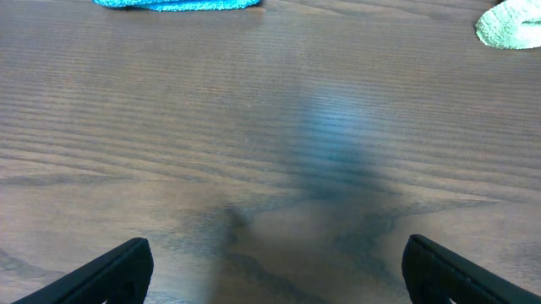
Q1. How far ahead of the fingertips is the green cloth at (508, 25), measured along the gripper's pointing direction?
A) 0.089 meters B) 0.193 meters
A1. B) 0.193 meters

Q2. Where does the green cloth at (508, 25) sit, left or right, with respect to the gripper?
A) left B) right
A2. B) right

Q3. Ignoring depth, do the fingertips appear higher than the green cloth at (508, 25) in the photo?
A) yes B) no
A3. B) no

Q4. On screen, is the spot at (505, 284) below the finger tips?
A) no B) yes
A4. B) yes

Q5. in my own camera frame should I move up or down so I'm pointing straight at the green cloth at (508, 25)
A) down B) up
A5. B) up

